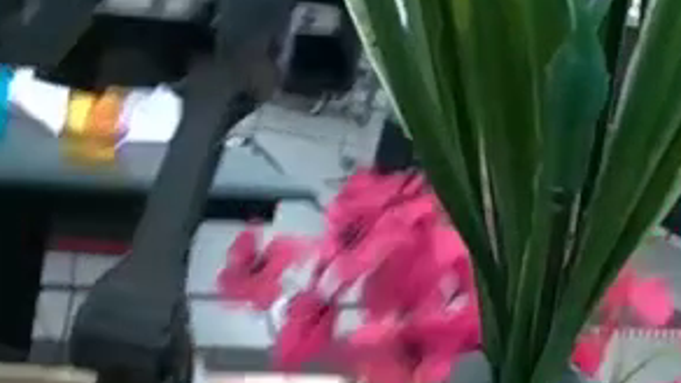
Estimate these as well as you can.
From the camera, how far is the surface at (570, 237)?

3.5 inches

From the camera, how far is the surface at (427, 288)?

10.6 inches

From the camera, how far is the surface at (654, 71)?

3.3 inches

From the camera, how far is the surface at (332, 314)?

10.8 inches

From the camera, how far is the surface at (448, 152)?

3.7 inches

From the camera, how far is the surface at (171, 45)?

12.8 inches

What depth does the camera see the surface at (560, 185) at?

3.4 inches

Now find how far the surface at (560, 185) is from the surface at (448, 152).

0.6 inches

